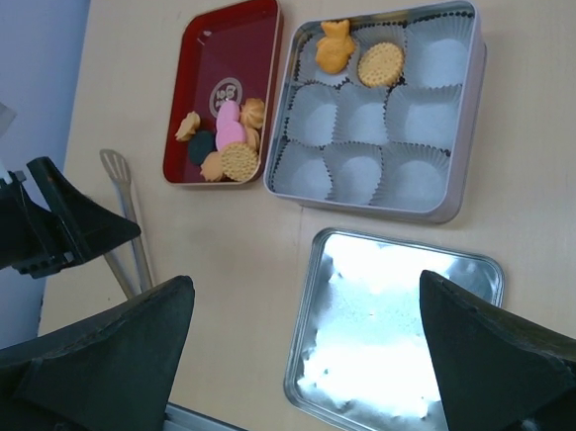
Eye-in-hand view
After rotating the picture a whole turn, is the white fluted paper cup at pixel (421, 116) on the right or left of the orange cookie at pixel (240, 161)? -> right
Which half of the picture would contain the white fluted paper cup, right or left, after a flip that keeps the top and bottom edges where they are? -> left
